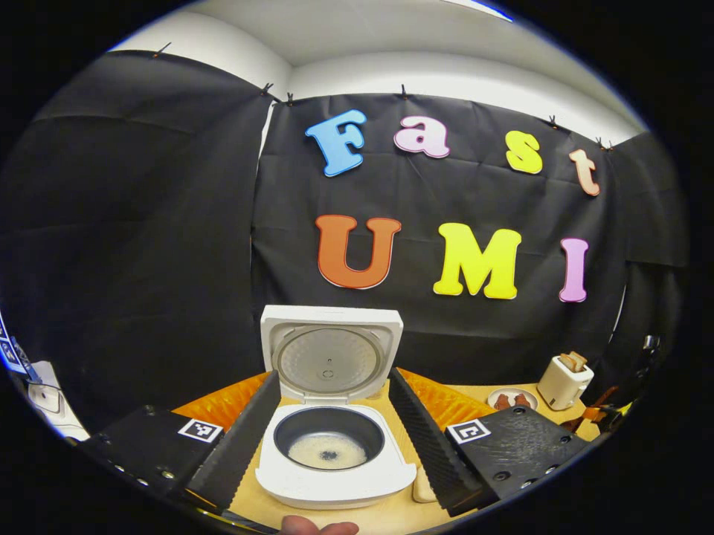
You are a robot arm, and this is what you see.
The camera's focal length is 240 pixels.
pixel (269, 225) depth (from camera): 87.3 centimeters
pixel (422, 165) to pixel (375, 296) dist: 59.1 centimeters
lens-to-pixel (393, 167) distance: 82.4 centimeters
farthest of pixel (456, 378) and pixel (182, 194): pixel (456, 378)
range to pixel (422, 165): 80.7 centimeters
distance from camera to pixel (234, 420): 7.5 centimeters
pixel (375, 296) range from camera: 84.7 centimeters
range pixel (269, 225) to pixel (393, 167): 54.3 centimeters
